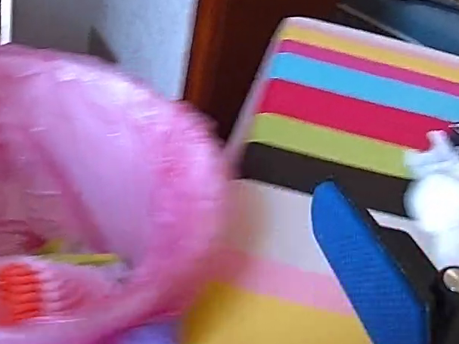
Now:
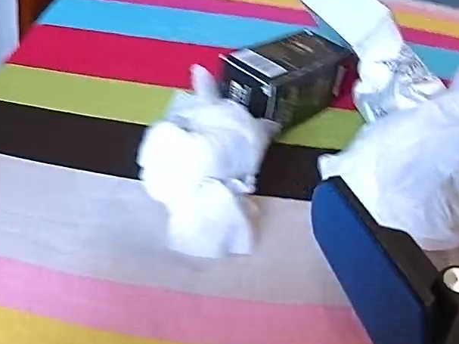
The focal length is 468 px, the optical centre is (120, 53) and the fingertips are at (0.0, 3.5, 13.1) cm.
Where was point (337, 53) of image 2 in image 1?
out of view
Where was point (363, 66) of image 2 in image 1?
out of view
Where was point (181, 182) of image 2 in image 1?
[448, 220]
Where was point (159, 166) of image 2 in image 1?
[432, 208]
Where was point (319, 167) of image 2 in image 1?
out of view
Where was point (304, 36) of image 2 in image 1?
out of view
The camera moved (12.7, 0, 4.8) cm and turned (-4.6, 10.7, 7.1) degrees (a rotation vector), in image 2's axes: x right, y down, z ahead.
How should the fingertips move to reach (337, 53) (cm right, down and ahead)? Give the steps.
Same point in image 1: out of view, so can't triangulate
Depth: about 26.7 cm
Right of the camera: about 13.4 cm
Down from the camera: about 0.0 cm
From the fingertips = (right, down, depth) - fingertips = (13.4, 0.0, 26.7) - (0.0, 3.5, 13.1) = (13.4, -3.5, 13.6) cm
If I closed now, would that point be between the fingertips? no
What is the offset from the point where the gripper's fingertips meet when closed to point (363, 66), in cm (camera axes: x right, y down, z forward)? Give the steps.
Same point in image 1: out of view, so can't triangulate
Depth: about 25.4 cm
Right of the camera: about 14.6 cm
Down from the camera: about 0.8 cm
From the fingertips = (right, down, depth) - fingertips = (14.6, 0.8, 25.4) - (0.0, 3.5, 13.1) = (14.6, -2.7, 12.3) cm
If I closed now, would that point be between the fingertips? no
